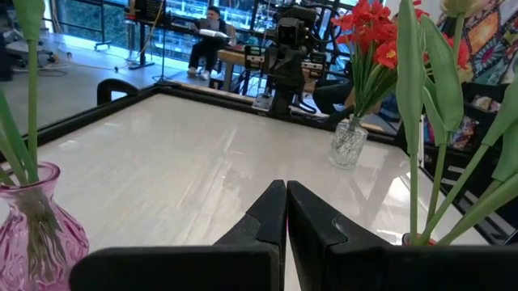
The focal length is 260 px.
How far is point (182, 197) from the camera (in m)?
0.360
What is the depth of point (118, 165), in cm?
39.7
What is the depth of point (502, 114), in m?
0.184
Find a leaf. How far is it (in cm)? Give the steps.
Position in the image: (448, 100)
Edge pixels: (436, 27), (453, 131)
Apparent span = √((453 - 436)² + (131 - 27)²) = 105 px
Real span ≈ 8.4 cm
Depth = focal length · real span / apparent span = 260 · 8.4 / 105 = 20.8 cm
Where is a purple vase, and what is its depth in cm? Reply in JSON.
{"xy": [44, 242], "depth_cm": 19.0}
